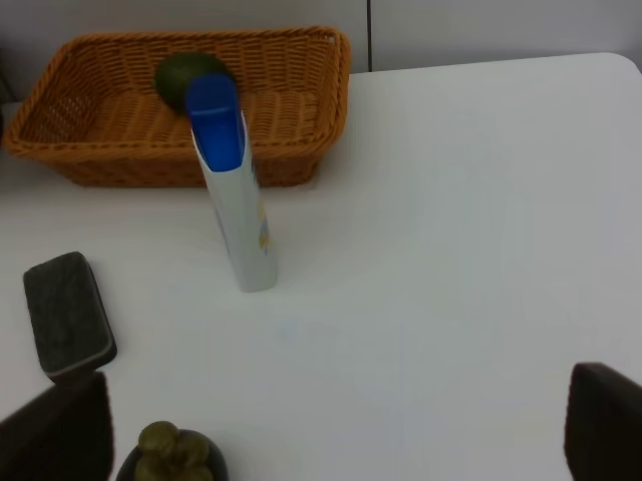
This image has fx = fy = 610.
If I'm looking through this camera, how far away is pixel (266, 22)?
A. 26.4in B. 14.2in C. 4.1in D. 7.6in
A.
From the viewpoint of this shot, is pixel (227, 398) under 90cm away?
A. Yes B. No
A.
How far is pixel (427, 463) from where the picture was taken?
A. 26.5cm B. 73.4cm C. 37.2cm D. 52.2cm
C.
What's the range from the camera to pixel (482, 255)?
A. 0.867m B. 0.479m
B.
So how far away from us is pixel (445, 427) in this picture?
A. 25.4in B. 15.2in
B.
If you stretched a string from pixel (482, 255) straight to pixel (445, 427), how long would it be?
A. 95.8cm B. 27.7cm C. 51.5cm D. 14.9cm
D.
